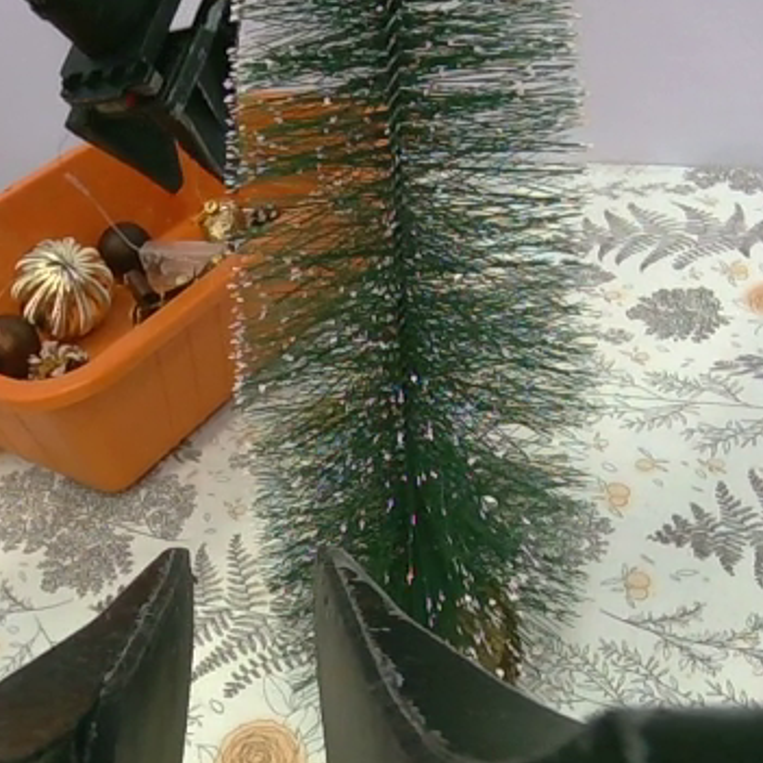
> If the wrist turned the camera away from the gold ornament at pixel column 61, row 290, would it be turning left or right?
Right.
> From which side should air be blown at the gold ornament to move it toward the photo's middle, left or right?
Left.
